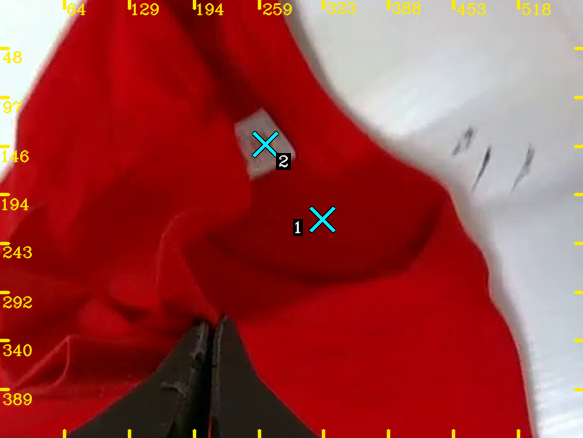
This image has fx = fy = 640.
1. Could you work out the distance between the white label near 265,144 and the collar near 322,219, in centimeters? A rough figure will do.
4 cm
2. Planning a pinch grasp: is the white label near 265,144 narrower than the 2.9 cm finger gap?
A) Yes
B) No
A
